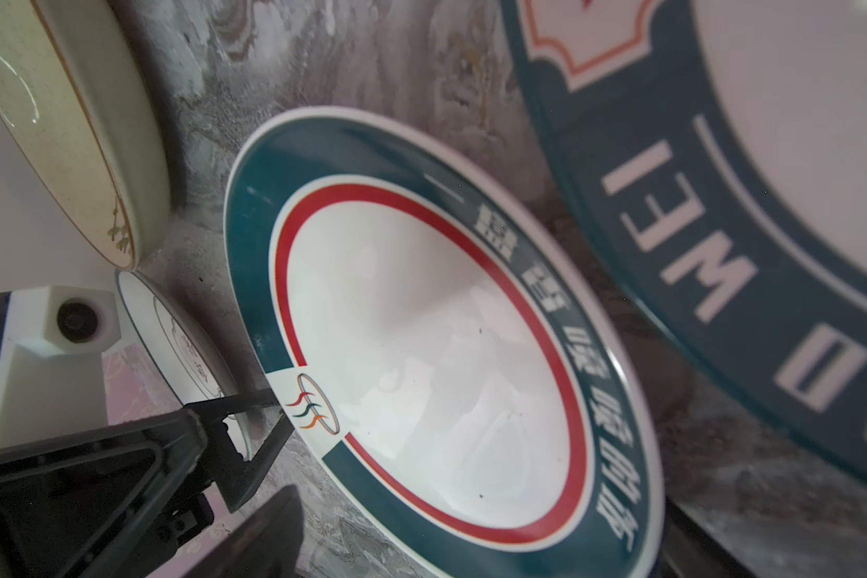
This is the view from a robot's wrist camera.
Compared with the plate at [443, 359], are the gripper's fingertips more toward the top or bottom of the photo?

bottom

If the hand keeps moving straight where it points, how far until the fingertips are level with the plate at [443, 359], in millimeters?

36 mm

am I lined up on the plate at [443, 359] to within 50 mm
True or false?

true

